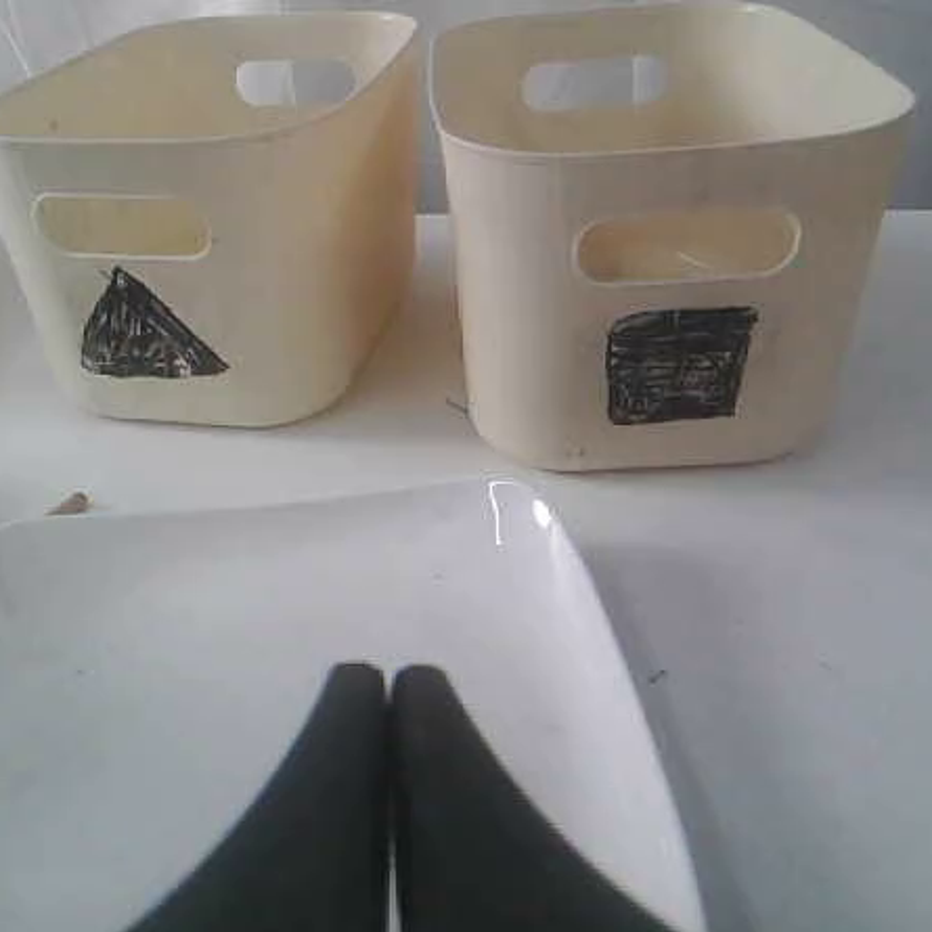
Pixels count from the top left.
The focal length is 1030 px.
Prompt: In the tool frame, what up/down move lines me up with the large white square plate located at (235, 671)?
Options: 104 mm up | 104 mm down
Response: 104 mm down

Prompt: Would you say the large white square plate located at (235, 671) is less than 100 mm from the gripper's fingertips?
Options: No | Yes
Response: No

